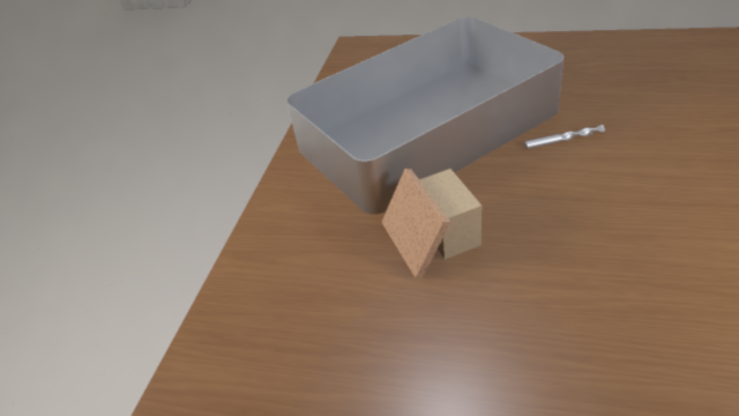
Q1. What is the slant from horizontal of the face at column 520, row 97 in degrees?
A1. About 90°.

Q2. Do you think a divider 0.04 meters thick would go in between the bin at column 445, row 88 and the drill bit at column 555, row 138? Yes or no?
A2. No.

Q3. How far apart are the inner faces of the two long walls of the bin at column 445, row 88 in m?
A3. About 0.20 meters.

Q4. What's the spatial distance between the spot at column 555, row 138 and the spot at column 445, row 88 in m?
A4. About 0.21 meters.

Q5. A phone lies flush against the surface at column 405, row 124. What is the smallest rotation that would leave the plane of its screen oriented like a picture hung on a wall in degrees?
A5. About 90°.

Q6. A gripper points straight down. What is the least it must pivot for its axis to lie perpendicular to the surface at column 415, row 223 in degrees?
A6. About 61°.

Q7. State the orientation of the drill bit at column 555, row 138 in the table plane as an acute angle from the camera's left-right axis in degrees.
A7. About 11°.

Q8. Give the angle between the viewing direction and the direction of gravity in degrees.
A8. About 48°.

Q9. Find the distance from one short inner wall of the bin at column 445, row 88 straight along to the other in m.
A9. About 0.33 meters.

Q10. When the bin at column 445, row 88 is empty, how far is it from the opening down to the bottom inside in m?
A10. About 0.08 meters.

